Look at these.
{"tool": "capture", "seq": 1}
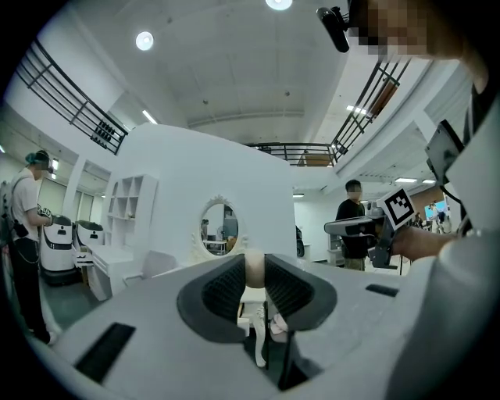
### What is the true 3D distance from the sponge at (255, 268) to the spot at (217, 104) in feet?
19.0 feet

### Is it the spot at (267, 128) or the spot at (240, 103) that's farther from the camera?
the spot at (267, 128)

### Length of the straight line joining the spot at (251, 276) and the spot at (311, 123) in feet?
19.6 feet

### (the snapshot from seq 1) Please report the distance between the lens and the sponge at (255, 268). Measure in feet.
0.3 feet

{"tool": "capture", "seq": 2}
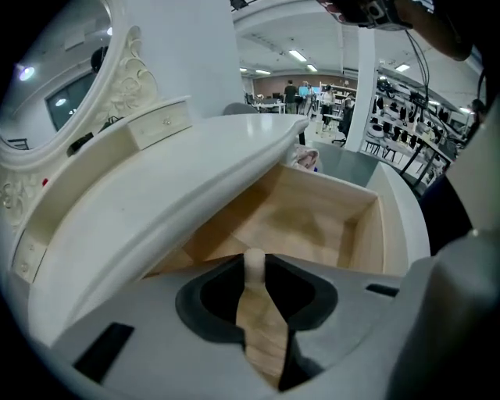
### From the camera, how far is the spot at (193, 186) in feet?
0.3 feet

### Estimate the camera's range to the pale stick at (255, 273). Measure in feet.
0.3 feet

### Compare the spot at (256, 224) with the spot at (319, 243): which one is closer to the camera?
the spot at (319, 243)

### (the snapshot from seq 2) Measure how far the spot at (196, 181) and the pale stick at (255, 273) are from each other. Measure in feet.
0.3 feet

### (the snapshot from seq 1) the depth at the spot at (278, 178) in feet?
4.5 feet

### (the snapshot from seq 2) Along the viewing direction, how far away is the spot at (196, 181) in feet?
0.3 feet

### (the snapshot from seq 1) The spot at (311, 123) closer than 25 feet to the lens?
yes

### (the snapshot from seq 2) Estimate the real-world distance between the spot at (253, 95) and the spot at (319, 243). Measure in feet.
20.2 feet

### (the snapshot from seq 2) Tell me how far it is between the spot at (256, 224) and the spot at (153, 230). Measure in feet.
0.6 feet

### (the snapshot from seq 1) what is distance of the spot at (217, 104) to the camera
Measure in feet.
13.3 feet

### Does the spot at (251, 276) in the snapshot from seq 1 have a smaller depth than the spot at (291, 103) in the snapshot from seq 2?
yes

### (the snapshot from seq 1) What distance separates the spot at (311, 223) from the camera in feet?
13.0 feet

